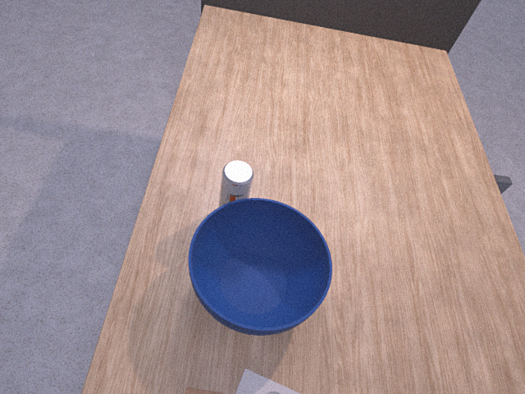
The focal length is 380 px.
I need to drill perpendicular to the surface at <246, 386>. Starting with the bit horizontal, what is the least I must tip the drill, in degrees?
90°.

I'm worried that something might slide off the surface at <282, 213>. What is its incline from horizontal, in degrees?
84°.

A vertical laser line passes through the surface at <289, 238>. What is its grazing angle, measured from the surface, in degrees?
34°.

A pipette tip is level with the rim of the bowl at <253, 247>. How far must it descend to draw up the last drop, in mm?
91mm.

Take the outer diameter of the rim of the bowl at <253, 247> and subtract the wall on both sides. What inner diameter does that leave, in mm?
216mm.

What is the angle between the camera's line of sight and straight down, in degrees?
37°.

